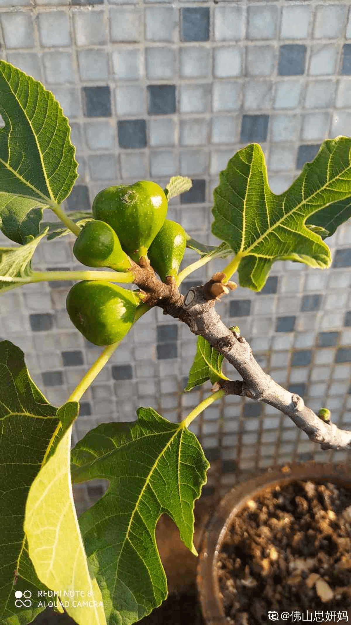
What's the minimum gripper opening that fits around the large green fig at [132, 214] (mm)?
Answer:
A grasp on the large green fig at [132, 214] requires a jaw opening of about 35 millimetres.
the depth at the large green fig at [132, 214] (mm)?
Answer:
The distance between the lens and the large green fig at [132, 214] is 333 millimetres.
